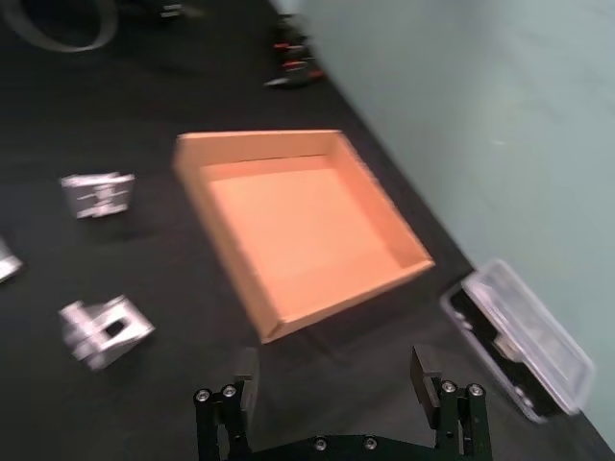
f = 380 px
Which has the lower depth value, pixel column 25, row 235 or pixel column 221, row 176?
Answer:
pixel column 25, row 235
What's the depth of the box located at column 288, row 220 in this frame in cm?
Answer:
40 cm
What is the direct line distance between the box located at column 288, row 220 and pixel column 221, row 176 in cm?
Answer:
8 cm
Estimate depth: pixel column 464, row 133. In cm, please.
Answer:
76 cm
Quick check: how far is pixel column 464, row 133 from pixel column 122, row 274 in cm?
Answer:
70 cm
